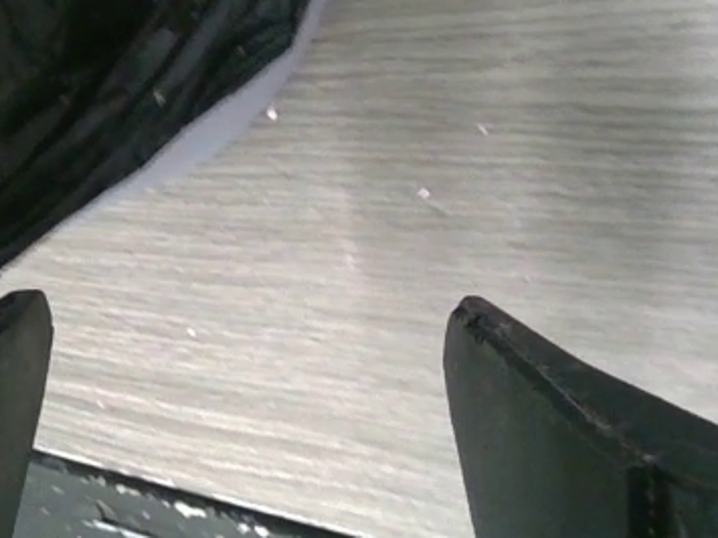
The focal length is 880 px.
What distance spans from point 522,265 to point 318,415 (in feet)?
0.263

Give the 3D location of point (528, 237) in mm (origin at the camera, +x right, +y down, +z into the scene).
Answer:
(42, -8, 227)

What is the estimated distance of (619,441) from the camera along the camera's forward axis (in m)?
0.089

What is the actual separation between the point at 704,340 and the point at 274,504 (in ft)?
0.460

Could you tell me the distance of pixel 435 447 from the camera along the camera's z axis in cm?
25.4

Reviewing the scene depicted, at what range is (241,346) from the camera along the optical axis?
0.900 feet

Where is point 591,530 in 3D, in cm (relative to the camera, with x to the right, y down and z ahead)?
(2.3, 2.6, 9.1)

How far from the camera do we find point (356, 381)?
0.260 meters

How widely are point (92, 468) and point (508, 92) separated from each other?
0.204 metres

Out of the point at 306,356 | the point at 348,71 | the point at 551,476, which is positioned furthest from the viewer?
the point at 306,356

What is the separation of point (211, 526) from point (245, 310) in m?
0.081

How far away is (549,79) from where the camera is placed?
21.4 centimetres

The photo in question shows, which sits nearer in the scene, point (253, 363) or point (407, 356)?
point (407, 356)

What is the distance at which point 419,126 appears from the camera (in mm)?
231

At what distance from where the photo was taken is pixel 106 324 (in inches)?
11.67

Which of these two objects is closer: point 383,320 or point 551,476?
point 551,476

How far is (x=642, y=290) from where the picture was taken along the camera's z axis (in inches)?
8.62

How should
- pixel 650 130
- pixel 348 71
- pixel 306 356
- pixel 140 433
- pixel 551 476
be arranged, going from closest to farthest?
pixel 551 476 → pixel 650 130 → pixel 348 71 → pixel 306 356 → pixel 140 433

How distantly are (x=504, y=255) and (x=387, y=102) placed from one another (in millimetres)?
50

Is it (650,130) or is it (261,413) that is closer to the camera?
(650,130)

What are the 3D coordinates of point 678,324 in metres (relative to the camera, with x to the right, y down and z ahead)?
(0.075, 0.013, 0.218)

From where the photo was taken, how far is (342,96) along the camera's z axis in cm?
23.8

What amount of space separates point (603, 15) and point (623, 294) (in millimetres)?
67
